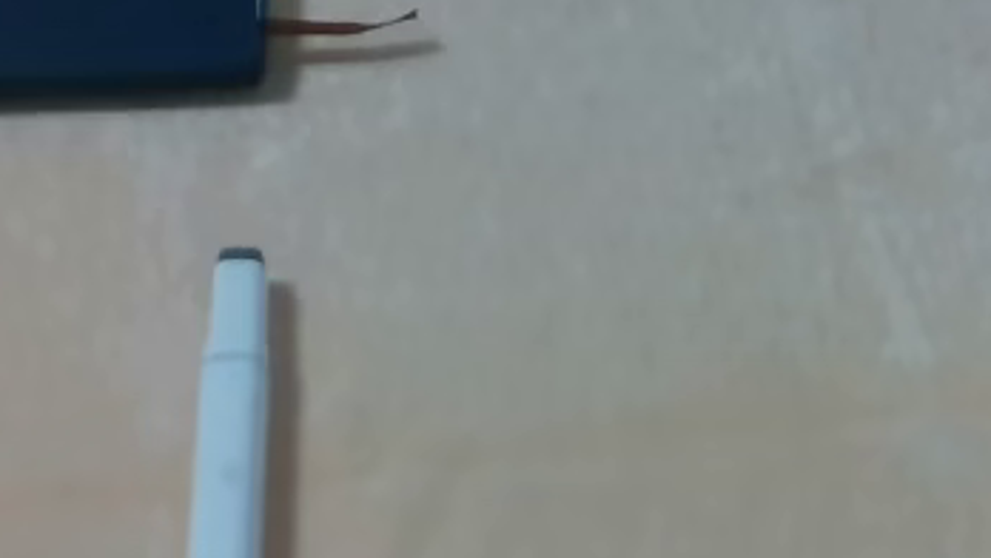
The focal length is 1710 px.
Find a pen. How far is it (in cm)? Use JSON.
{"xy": [234, 365], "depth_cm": 41.7}
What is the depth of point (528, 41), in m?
0.516
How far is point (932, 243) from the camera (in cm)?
47.0
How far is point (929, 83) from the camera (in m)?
0.509
